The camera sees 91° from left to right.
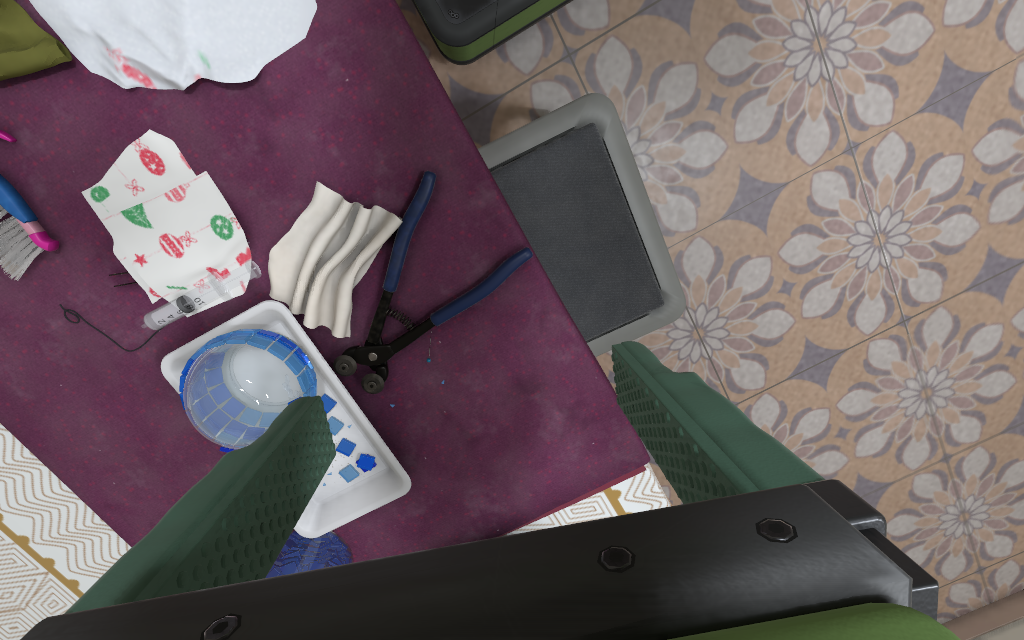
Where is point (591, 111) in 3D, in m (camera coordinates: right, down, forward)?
(0.113, -0.296, 0.713)

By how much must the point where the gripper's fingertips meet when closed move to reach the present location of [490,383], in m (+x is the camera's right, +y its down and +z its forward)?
(-0.007, 0.034, 0.314)

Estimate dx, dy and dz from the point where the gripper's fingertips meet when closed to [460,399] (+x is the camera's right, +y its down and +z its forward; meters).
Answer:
(-0.037, 0.050, 0.318)

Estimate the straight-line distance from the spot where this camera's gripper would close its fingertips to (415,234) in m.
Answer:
0.292

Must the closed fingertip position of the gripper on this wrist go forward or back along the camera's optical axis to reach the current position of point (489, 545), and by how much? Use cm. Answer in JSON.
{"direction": "back", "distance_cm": 11.3}

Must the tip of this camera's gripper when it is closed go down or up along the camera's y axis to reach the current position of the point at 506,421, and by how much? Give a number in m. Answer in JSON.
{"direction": "down", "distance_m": 0.074}

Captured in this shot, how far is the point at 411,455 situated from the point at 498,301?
0.188 m

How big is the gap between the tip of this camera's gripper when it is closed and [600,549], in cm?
12.0

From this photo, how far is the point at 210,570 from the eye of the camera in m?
0.104

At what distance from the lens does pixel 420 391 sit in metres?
0.496

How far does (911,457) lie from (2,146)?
6.571 ft

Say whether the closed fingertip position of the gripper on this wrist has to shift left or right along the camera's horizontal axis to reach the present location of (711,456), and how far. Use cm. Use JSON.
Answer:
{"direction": "right", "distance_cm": 5.5}

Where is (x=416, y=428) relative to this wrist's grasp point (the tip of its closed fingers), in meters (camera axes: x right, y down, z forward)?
(-0.082, 0.081, 0.326)

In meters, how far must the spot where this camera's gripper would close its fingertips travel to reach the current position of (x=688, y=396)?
0.081

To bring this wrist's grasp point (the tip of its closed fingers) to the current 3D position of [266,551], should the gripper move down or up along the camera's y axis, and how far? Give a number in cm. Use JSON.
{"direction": "down", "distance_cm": 2.9}

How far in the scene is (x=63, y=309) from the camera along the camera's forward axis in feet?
1.471

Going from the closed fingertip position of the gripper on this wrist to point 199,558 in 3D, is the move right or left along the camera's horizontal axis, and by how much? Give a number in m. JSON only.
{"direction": "left", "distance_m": 0.049}

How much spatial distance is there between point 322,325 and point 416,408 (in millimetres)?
121

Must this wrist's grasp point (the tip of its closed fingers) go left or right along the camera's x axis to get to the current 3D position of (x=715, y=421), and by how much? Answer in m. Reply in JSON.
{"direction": "right", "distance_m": 0.061}

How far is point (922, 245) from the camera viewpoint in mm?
1276
